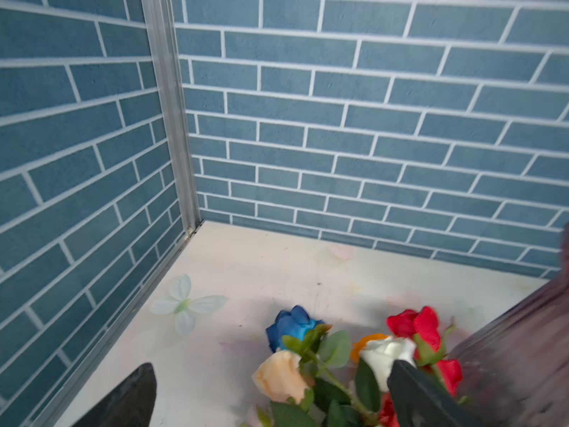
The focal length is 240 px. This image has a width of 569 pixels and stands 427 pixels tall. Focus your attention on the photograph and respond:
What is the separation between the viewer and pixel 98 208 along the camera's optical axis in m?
0.344

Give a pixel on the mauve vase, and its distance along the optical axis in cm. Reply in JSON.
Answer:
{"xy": [548, 351], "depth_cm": 21.2}

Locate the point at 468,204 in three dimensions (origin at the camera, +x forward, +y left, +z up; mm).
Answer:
(471, -344, 14)

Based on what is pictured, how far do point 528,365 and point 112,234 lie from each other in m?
0.538

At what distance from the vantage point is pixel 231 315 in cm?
35.3

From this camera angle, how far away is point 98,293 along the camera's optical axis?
0.355 m

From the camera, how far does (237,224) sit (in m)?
0.576

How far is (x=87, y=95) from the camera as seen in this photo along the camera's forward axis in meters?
0.314

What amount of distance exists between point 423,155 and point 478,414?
351 mm

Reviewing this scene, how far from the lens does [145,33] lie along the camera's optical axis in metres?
0.403

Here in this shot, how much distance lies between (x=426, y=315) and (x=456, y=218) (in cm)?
28.4

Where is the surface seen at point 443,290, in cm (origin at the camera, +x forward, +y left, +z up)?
(44.0, -28.7, -13.3)

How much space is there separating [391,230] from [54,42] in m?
0.585

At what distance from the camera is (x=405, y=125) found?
16.75 inches

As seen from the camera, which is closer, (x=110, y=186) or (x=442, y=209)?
(x=110, y=186)

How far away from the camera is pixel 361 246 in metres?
0.550

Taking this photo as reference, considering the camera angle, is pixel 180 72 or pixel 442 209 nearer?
pixel 180 72

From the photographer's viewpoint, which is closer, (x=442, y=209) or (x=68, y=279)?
(x=68, y=279)
